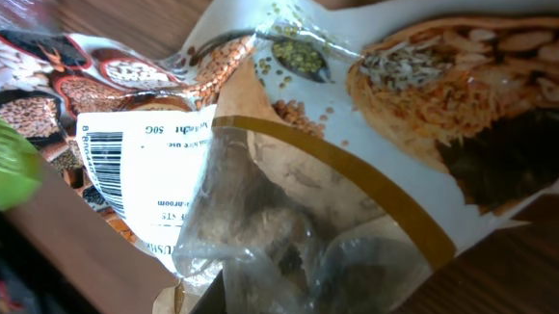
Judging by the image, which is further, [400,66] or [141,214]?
[141,214]

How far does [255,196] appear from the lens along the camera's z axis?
9.6 cm

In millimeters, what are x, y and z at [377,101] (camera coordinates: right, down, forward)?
(28, -16, 88)

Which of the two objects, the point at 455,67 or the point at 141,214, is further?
the point at 141,214

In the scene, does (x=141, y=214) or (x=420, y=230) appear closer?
(x=420, y=230)

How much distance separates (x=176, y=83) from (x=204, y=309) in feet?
0.298

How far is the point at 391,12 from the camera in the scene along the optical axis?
0.081m

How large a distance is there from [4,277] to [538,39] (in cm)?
47.3

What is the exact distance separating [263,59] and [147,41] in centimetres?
6.8

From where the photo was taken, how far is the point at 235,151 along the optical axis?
10.1 cm

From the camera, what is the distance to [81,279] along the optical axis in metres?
0.310

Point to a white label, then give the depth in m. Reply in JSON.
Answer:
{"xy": [103, 167], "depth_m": 0.142}

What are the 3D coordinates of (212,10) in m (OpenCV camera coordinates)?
(-0.023, -0.050, 0.108)

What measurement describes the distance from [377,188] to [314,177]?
18 millimetres

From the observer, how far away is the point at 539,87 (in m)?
0.071

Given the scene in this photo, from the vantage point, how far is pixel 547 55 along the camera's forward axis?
0.069 metres

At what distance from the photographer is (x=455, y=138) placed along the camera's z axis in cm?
8.1

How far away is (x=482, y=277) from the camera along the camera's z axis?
0.095 metres
